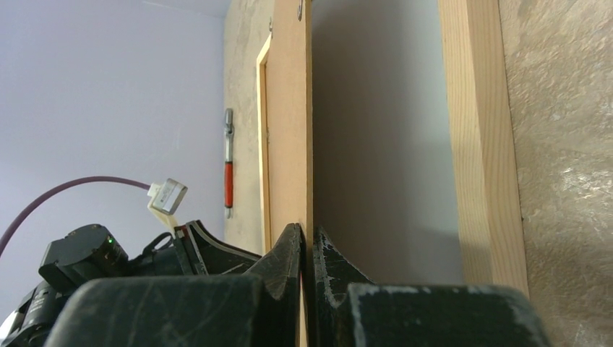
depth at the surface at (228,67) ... 786 millimeters
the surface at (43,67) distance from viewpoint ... 708 millimeters
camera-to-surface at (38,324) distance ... 337 millimeters
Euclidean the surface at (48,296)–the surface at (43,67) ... 612 millimeters
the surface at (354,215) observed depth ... 242 millimeters
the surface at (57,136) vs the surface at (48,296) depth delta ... 368 millimeters
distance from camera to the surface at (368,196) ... 226 millimeters
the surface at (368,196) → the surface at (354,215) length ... 24 millimeters
